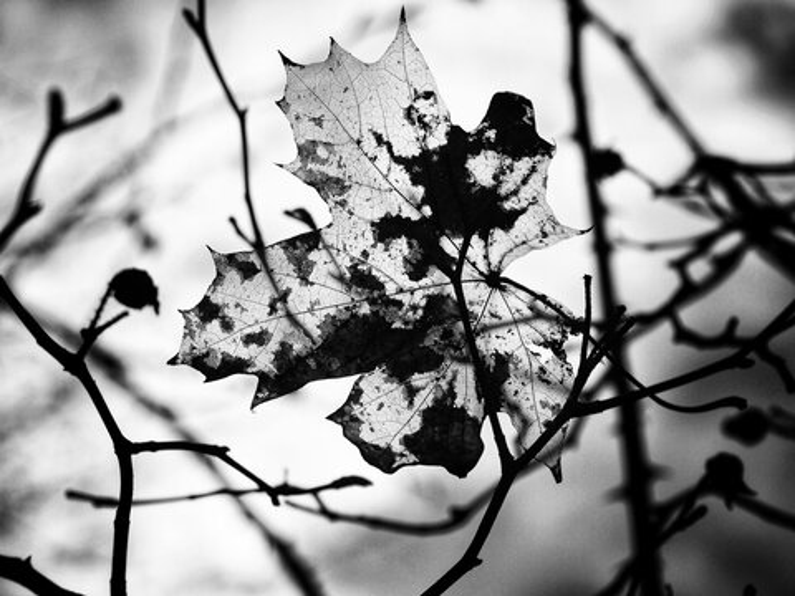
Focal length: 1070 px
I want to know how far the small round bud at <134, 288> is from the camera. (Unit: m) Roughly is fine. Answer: 0.32 m
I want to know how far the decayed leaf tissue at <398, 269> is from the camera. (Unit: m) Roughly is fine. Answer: 0.30 m
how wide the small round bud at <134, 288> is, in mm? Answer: 11 mm
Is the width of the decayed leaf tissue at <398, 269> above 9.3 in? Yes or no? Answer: no
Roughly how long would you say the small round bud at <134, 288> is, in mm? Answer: 16 mm
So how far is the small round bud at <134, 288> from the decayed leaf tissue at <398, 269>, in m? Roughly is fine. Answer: 0.08 m
